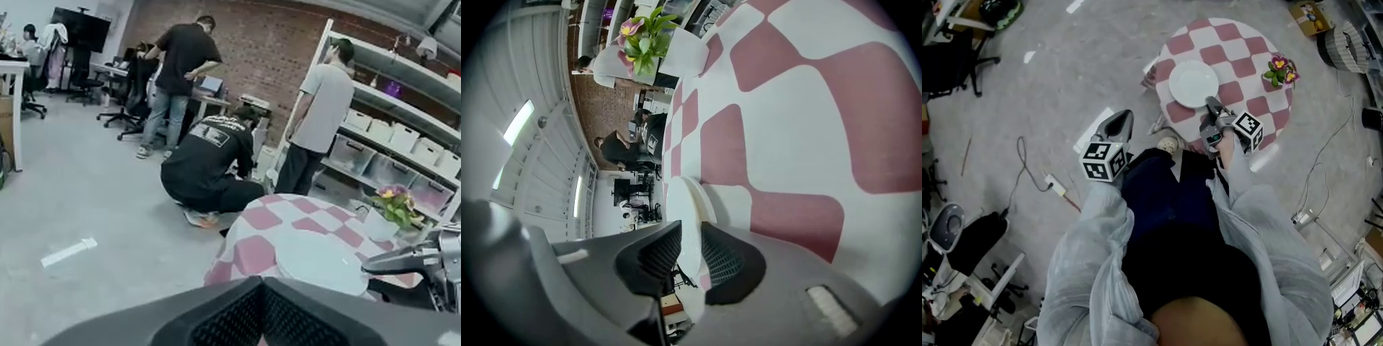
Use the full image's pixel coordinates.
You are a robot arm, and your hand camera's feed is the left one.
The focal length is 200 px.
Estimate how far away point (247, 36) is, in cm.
260.1
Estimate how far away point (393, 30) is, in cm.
193.7
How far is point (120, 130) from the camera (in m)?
2.324
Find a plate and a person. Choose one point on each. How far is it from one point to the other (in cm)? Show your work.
Plate: at (319, 265), depth ~ 29.3 cm
Person: at (204, 166), depth ~ 112.8 cm
Difference in the image plane ~ 46.8 cm
Depth difference = 112.8 - 29.3 = 83.5 cm
Distance = sqrt(difference in the image plane**2 + depth difference**2) = sqrt(46.8**2 + 83.5**2) = 95.7 cm
